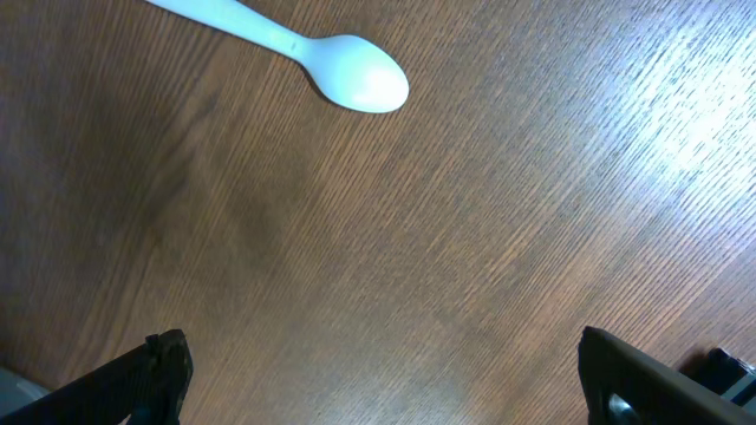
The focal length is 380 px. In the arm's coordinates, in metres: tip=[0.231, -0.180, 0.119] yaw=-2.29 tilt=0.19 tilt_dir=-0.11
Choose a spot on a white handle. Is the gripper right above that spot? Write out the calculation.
White handle: pixel (272, 34)
Spot straight below the gripper: (401, 212)
Error right in the picture ≈ -0.067 m
Error up in the picture ≈ 0.094 m
Picture right, in the arm's axes = (cos(yaw), sin(yaw)) = (cos(-2.29), sin(-2.29)) = (-0.659, -0.752)
Picture up, in the arm's axes = (-sin(yaw), cos(yaw)) = (0.752, -0.659)
Move = error right × picture right + error up × picture up = -0.067 × (-0.659, -0.752) + 0.094 × (0.752, -0.659) = (0.115, -0.012) m
Target = tip + move = (0.231, -0.180) + (0.115, -0.012) = (0.346, -0.192) m
Length of the move = √(0.115² + (-0.012)²) = 0.116 m
Lined up (within 0.02 m)? 0.116 ≥ 0.02, so no
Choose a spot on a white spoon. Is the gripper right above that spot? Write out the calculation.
White spoon: pixel (356, 72)
Spot straight below the gripper: (401, 212)
Error right in the picture ≈ -0.023 m
Error up in the picture ≈ 0.075 m
Picture right, in the arm's axes = (cos(yaw), sin(yaw)) = (cos(-2.29), sin(-2.29)) = (-0.659, -0.752)
Picture up, in the arm's axes = (-sin(yaw), cos(yaw)) = (0.752, -0.659)
Move = error right × picture right + error up × picture up = -0.023 × (-0.659, -0.752) + 0.075 × (0.752, -0.659) = (0.072, -0.032) m
Target = tip + move = (0.231, -0.180) + (0.072, -0.032) = (0.303, -0.212) m
Length of the move = √(0.072² + (-0.032)²) = 0.079 m
Lined up (within 0.02 m)? 0.079 ≥ 0.02, so no
